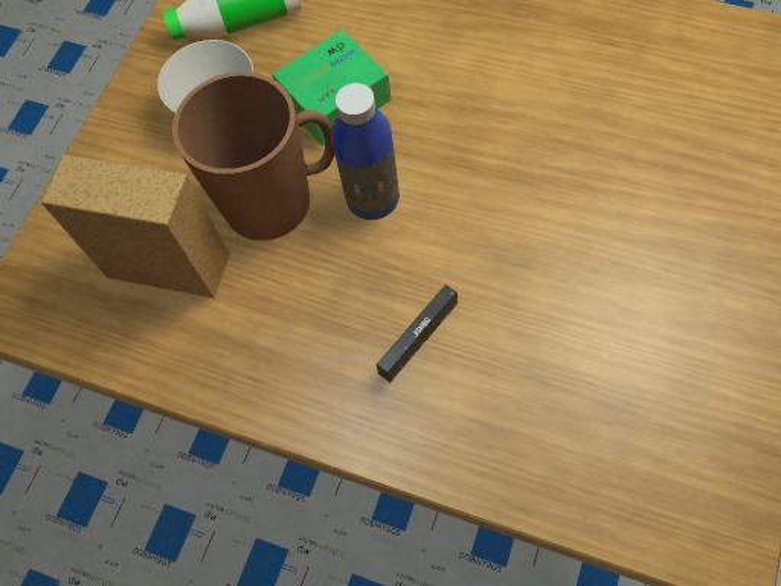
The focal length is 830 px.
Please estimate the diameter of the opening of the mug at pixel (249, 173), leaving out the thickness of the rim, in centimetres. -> 9
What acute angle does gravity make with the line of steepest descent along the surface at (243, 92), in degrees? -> 3
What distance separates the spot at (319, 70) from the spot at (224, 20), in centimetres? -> 13
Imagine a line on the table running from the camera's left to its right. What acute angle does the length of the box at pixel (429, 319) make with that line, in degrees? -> 50
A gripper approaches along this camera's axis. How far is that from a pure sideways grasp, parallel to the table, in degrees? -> 65
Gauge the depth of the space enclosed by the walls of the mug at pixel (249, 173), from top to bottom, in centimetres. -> 12
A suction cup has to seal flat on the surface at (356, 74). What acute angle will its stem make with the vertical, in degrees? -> 0
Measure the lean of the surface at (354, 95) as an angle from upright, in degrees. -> 90
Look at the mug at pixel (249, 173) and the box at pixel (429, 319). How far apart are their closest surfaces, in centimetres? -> 15
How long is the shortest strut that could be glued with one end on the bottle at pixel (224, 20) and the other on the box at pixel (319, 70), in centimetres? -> 7
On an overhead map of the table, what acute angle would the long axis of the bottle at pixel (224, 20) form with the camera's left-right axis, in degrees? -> 19
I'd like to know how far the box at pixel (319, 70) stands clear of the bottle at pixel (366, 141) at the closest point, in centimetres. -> 5
